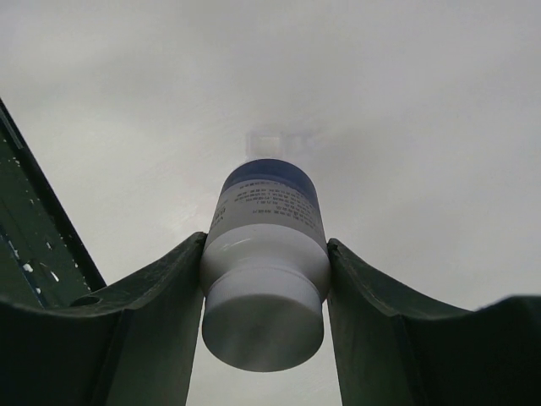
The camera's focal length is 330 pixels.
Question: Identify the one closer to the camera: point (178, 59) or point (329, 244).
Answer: point (329, 244)

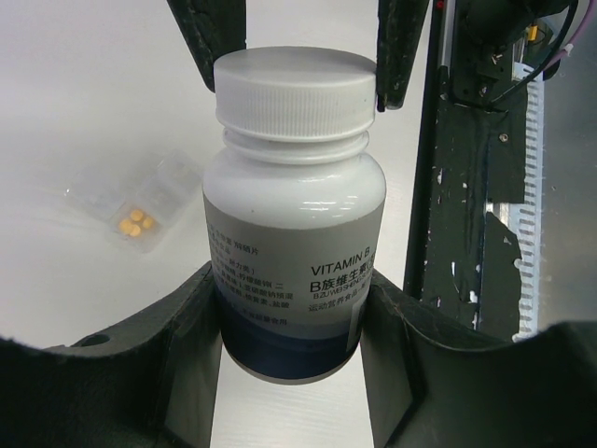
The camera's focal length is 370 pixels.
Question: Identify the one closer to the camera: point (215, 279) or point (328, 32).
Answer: point (215, 279)

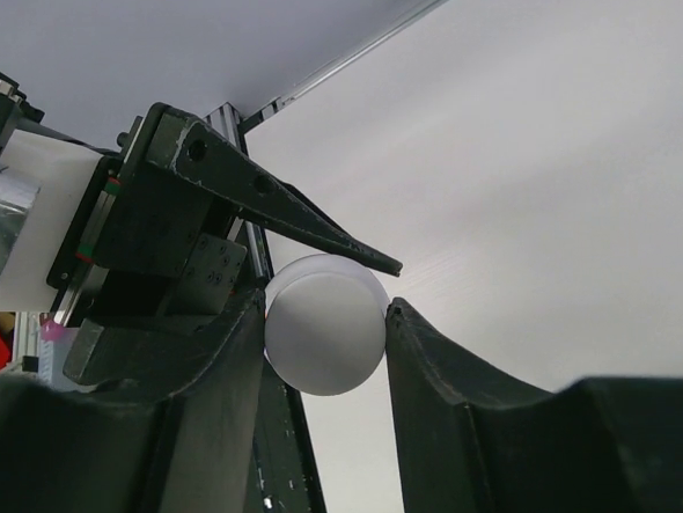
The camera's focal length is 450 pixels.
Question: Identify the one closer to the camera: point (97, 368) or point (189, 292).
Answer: point (97, 368)

